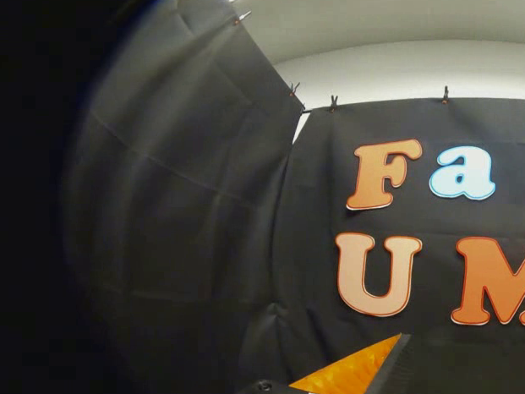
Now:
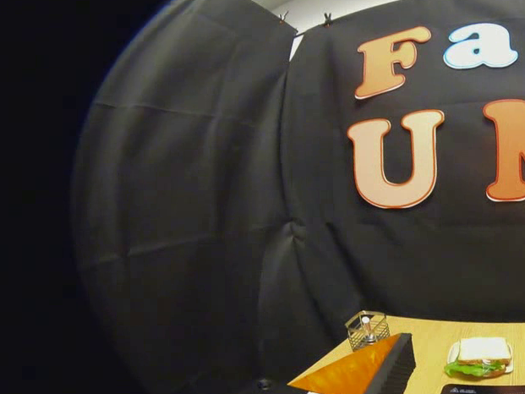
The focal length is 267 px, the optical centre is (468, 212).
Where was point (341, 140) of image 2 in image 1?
[329, 242]
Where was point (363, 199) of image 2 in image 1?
[343, 302]
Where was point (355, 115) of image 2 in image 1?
[345, 224]
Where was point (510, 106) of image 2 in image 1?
[480, 244]
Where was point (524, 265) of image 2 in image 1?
[476, 375]
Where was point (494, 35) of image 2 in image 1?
[478, 163]
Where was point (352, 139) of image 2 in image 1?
[339, 246]
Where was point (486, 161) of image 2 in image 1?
[454, 289]
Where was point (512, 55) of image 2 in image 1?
[490, 187]
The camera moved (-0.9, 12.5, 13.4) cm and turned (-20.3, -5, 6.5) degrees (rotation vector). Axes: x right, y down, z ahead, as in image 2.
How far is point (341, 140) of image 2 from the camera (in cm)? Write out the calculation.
Same point in image 1: (329, 242)
Lens distortion: too large to triangulate
Depth by eye ≈ 76.5 cm
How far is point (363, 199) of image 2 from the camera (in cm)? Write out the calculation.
Same point in image 1: (343, 302)
Lens distortion: too large to triangulate
Depth by eye ≈ 75.5 cm
